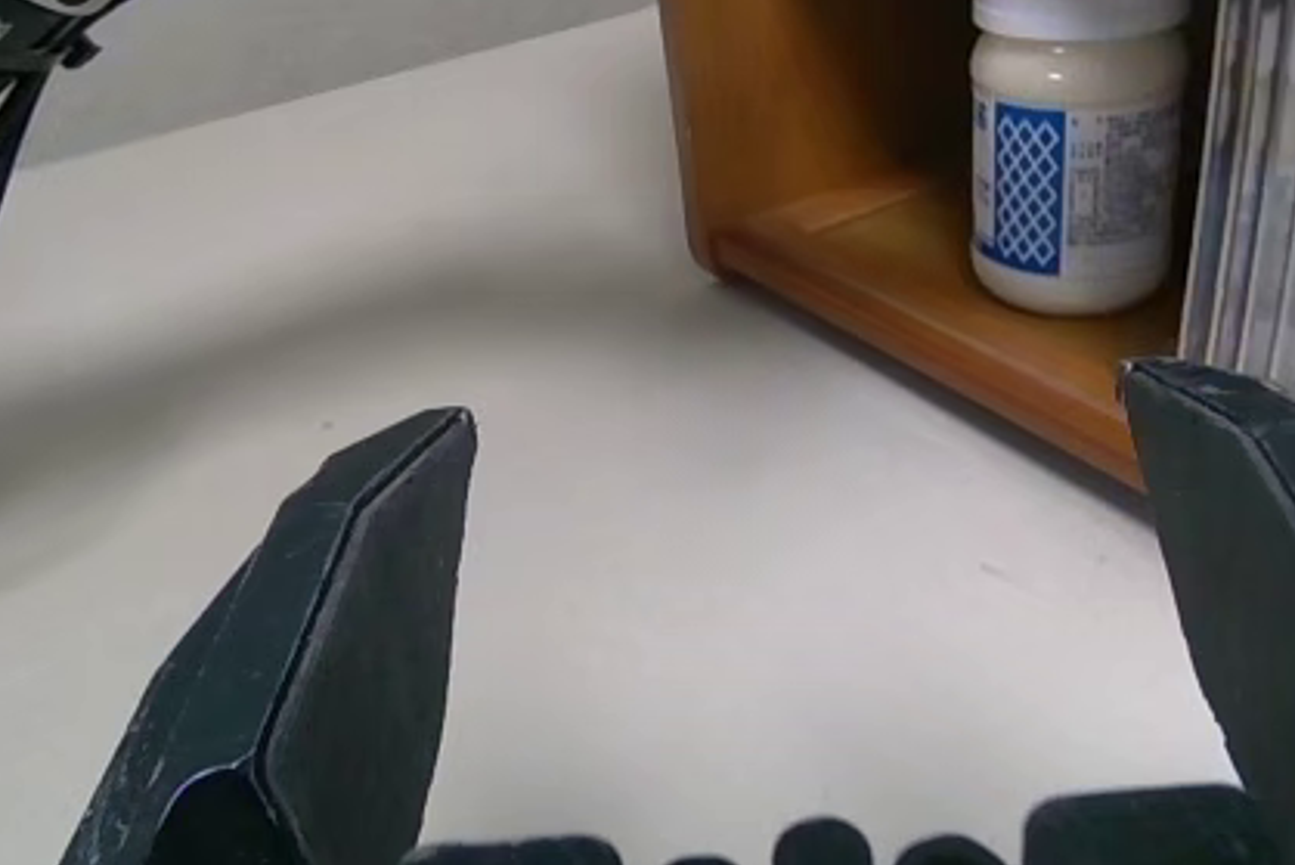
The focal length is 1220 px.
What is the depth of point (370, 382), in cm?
34.9
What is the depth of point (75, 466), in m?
0.315
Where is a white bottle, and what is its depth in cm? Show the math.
Pixel: (1082, 125)
Endpoints: (974, 124), (1182, 132)
Size in the image = √((1182 - 974)² + (132 - 124)²) = 208 px
Real size ≈ 4.8 cm
Distance = focal length × real size / size in the image = 1220 × 4.8 / 208 = 28.2 cm
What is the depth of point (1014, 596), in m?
0.246
